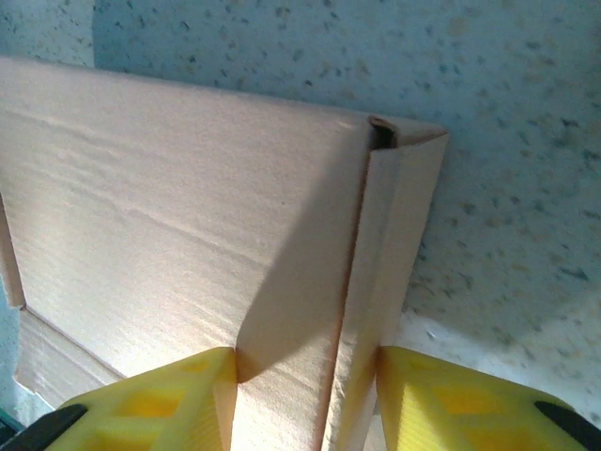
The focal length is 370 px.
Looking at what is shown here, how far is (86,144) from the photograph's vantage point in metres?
0.105

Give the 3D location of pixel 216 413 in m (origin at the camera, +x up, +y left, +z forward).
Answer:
(-0.036, 0.017, 0.072)

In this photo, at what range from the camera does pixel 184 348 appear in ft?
0.345

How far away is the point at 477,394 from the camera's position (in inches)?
2.74

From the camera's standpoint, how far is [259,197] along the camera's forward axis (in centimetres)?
7.9

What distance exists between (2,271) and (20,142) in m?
0.059

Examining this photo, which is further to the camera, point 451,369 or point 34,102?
point 34,102

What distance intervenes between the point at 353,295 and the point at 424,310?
4.1 cm

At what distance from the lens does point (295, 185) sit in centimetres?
7.4

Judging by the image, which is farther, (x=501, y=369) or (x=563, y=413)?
(x=501, y=369)

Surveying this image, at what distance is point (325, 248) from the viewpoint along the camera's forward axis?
0.242 ft

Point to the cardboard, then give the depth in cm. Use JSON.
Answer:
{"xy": [170, 208], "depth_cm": 9.4}

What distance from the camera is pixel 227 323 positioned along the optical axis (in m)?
0.093

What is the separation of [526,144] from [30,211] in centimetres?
15.7

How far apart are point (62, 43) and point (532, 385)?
0.216 m

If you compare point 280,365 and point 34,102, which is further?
point 34,102

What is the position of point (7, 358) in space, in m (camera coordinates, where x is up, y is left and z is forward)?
(-0.112, 0.256, 0.317)

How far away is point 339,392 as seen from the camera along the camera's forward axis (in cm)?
8.1
